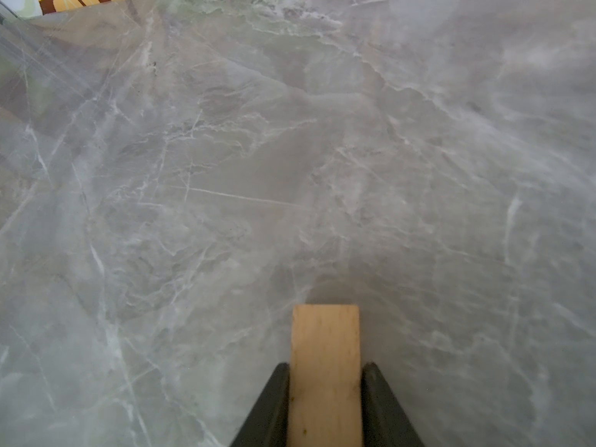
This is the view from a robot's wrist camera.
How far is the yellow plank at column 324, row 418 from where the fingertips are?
About 0.014 metres

